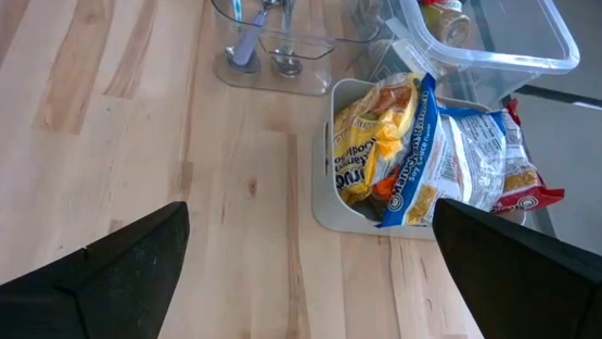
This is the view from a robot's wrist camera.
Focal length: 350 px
Q: What's the length of the vector from the surface at (393, 288) to the surface at (537, 201)?
A: 6.1 inches.
Q: What is the depth value of the surface at (537, 201)?
A: 12.8 inches.
Q: Estimate depth: the surface at (447, 253).
A: 4.0 inches.
Q: Measure how much further back the surface at (558, 229) is relative to the surface at (393, 288).
A: 50.3 inches.
Q: How distant is the surface at (447, 253) from the surface at (115, 137)?
A: 13.0 inches.
Q: What distance separates the surface at (115, 137) from the camera?
A: 13.4 inches.
